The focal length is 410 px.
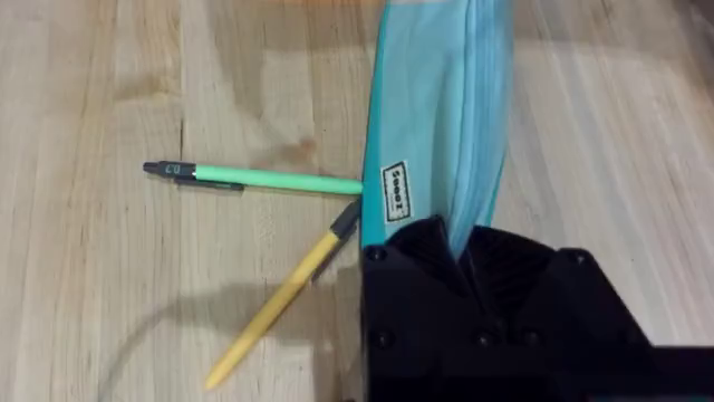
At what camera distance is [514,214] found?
276 mm

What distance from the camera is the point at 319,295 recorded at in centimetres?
25.3

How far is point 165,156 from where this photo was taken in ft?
0.90

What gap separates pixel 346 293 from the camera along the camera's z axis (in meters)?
0.25

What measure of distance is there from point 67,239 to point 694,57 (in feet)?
1.57

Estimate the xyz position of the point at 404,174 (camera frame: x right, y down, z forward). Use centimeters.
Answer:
(2.8, -1.7, 22.6)

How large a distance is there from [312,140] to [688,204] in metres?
0.27

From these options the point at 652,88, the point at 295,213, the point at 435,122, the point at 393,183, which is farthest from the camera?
the point at 652,88

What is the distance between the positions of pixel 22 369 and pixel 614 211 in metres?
0.38

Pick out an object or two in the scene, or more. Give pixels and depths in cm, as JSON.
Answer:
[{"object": "yellow pen", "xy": [285, 296], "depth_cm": 24.5}, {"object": "green pen", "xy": [261, 178], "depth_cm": 26.4}]

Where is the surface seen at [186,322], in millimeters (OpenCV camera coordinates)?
(-100, 70, 244)

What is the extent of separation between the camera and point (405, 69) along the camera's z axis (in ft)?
0.76

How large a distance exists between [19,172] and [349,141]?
0.710 feet

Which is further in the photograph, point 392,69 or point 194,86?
point 194,86

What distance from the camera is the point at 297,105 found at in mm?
290

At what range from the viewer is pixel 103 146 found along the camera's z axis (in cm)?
27.2

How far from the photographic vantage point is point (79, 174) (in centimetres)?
26.6

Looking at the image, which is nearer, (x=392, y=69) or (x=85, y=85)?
(x=392, y=69)
